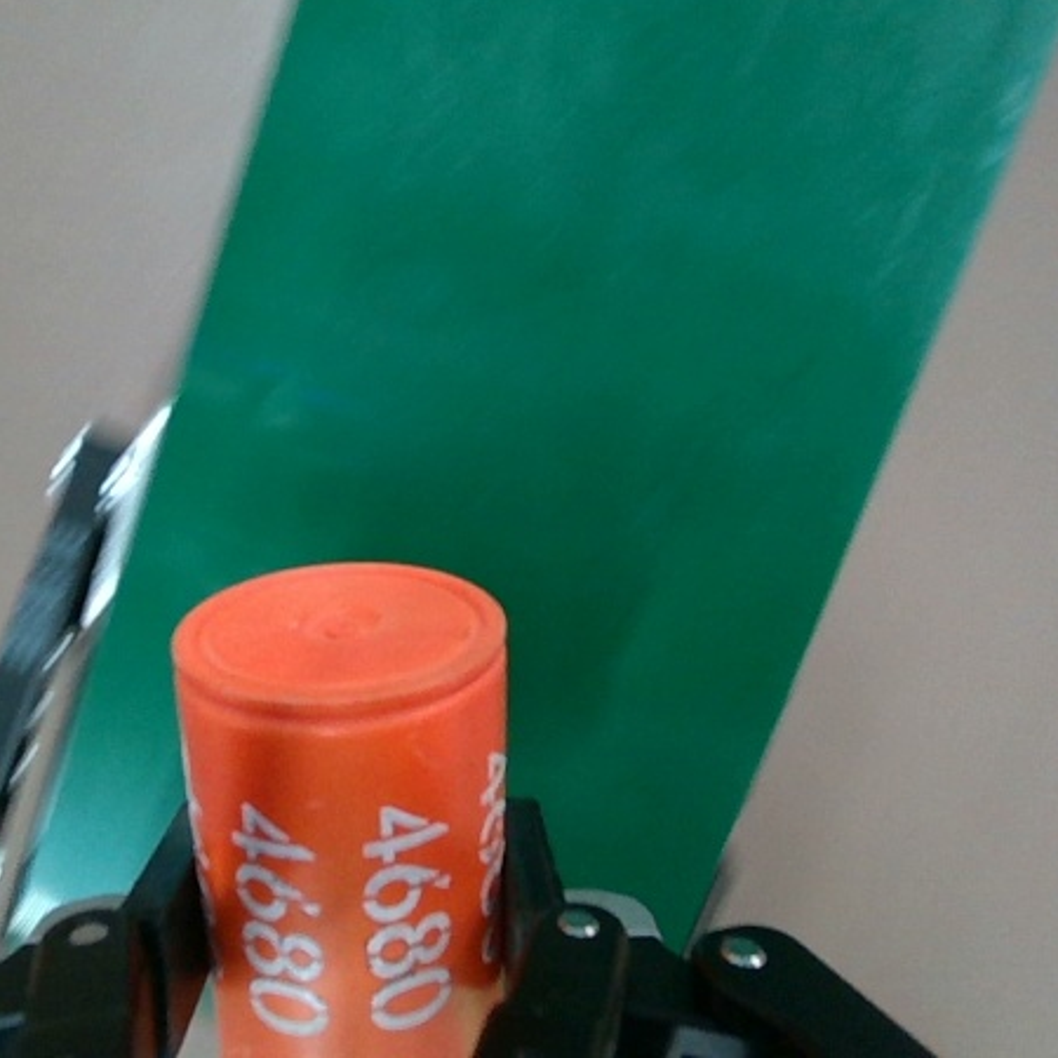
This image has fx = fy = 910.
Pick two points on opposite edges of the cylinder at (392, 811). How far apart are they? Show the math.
Physical size ≈ 4.3 cm
Edges: (191, 811), (504, 811)
Apparent size = 504 − 191 = 313 px
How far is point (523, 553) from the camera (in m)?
0.195
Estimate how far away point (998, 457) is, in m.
0.266
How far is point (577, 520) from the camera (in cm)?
19.4
